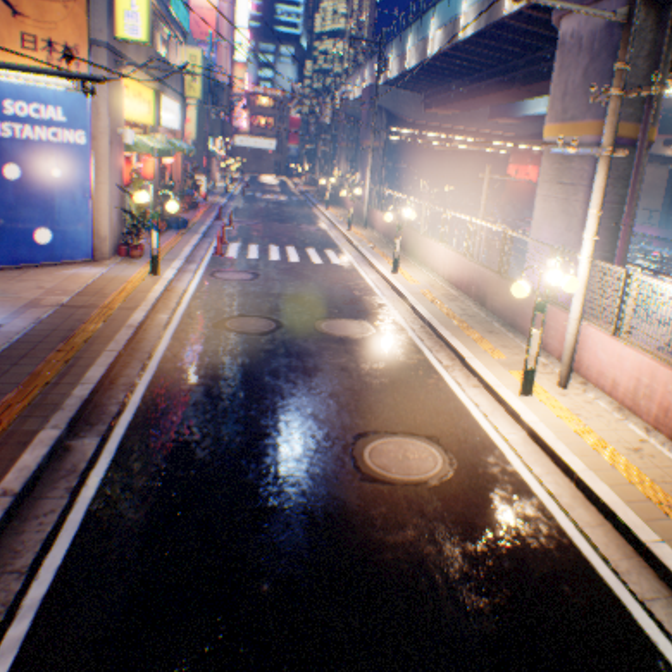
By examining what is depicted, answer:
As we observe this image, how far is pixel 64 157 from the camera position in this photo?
14746 mm

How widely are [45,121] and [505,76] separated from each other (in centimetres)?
2068

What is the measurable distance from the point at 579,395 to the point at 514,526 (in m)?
4.02

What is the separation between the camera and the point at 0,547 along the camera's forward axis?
560 cm

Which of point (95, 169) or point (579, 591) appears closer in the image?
point (579, 591)

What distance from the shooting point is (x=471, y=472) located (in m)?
7.13

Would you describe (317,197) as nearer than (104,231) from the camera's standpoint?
No

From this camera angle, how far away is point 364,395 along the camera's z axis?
927 cm

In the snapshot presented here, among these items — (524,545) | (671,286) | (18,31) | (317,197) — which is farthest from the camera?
(317,197)

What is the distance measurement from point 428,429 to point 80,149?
478 inches

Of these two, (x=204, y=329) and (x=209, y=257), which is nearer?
(x=204, y=329)

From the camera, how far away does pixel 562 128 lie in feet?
44.5

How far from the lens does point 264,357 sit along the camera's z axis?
10.6m

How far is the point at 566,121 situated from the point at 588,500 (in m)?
10.6

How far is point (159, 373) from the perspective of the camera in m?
9.66

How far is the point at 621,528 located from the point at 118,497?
217 inches

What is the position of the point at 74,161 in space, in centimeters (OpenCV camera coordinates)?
(-661, -457, 1496)

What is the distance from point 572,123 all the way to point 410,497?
1106cm

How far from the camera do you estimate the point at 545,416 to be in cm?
838

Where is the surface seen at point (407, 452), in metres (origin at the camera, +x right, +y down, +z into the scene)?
(1.01, 1.56, 7.56)

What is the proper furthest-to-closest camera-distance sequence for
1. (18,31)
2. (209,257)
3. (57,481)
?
(209,257)
(18,31)
(57,481)

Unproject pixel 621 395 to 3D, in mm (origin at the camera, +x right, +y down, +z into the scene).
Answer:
(4831, 1004, 8840)

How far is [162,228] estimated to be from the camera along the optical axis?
2222 centimetres
